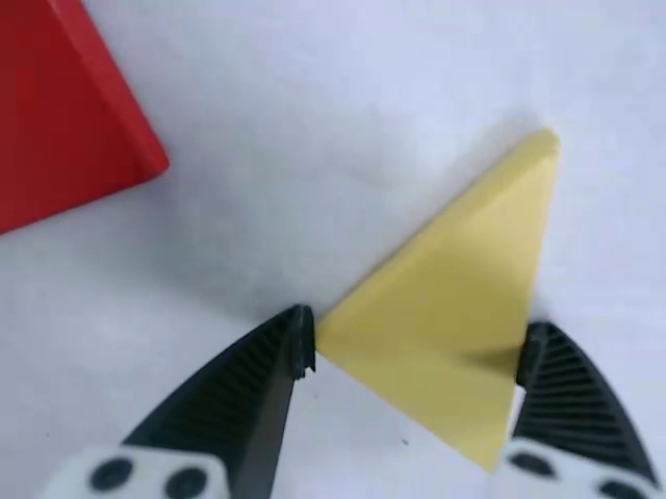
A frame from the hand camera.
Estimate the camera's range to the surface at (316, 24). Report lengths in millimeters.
approximately 95 millimeters
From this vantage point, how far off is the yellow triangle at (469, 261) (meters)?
approximately 0.118 meters
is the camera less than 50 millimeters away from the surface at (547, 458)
no
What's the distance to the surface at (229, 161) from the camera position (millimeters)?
approximately 113 millimeters
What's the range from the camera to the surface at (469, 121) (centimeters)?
approximately 10.3 centimeters
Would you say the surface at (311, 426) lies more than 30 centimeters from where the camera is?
no
